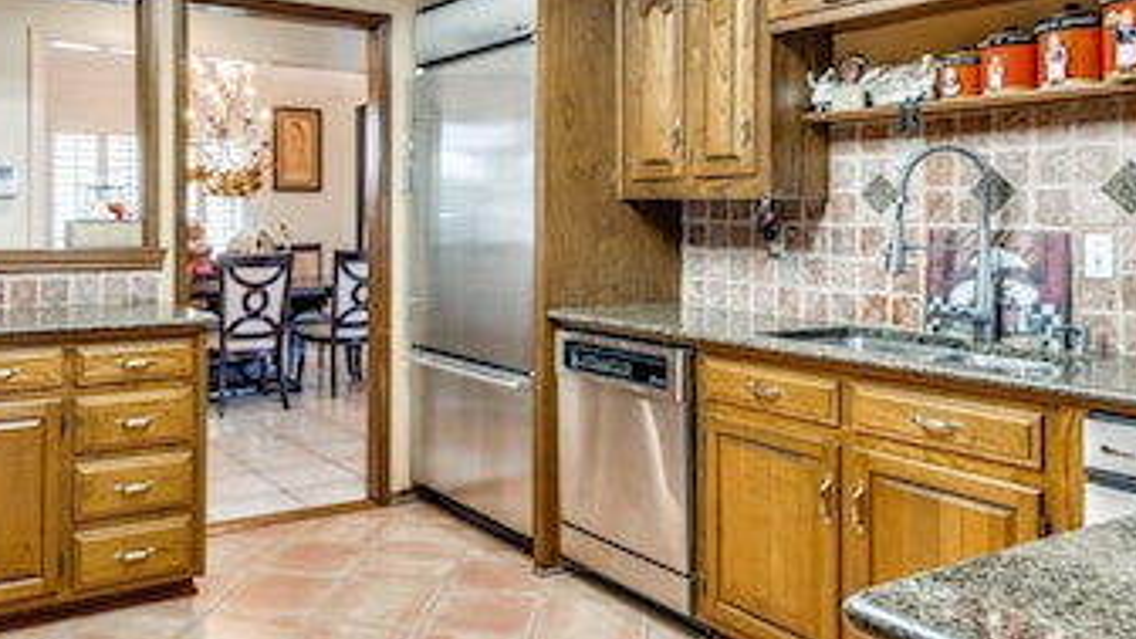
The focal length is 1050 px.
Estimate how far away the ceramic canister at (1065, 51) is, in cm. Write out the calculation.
Edges: (1074, 7), (1074, 84)
True span ≈ 18.5 cm
Span in pixels = 84 − 7 = 77 px
Depth = focal length × true span ÷ span in pixels = 1050 × 18.5 ÷ 77 = 252.3 cm
